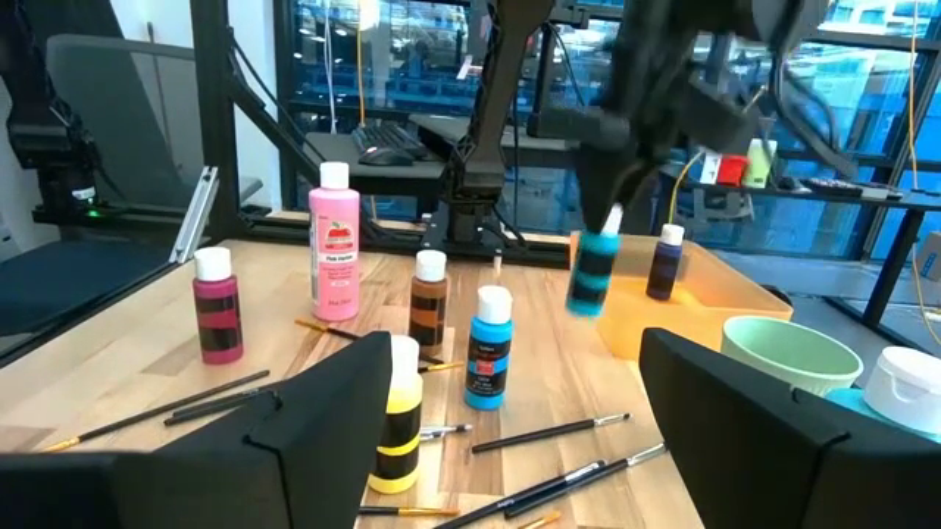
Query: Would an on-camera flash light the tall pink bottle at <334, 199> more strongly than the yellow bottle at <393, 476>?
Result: No.
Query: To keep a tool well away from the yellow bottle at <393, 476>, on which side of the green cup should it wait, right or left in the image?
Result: Right.
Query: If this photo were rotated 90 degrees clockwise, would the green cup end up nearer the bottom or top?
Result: Bottom.
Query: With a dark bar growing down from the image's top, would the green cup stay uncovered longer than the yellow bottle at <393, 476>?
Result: No.
